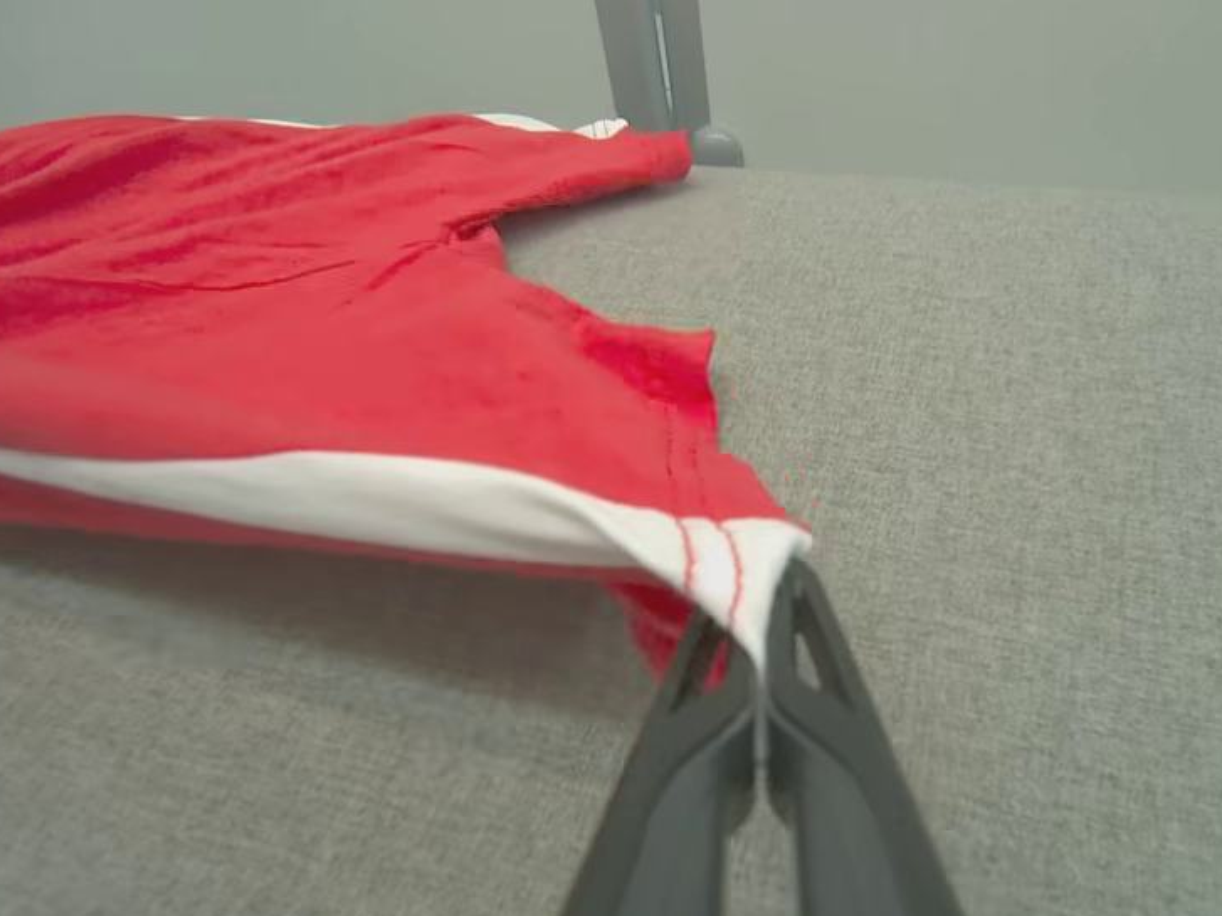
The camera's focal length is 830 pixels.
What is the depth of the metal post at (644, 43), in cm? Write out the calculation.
Real size ≈ 7.4 cm
Edges: (603, 53), (701, 31)
Size in pixels = √((701 − 603)² + (53 − 31)²) = 100 px
Depth = focal length × real size / size in pixels = 830 × 7.4 / 100 = 61.4 cm
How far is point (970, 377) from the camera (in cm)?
22.1
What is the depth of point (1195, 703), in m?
0.157
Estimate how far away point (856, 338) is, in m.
0.234
